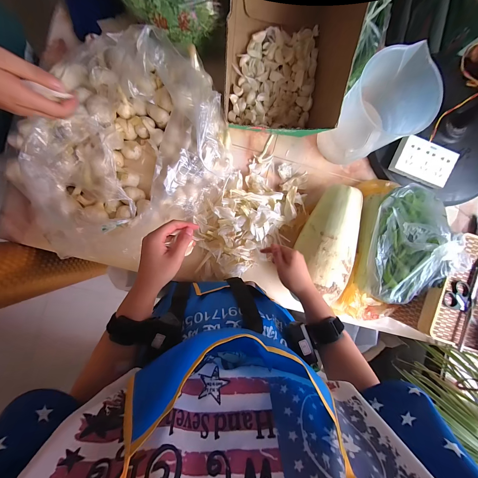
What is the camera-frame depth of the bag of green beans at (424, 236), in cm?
47.9
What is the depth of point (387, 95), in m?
0.43
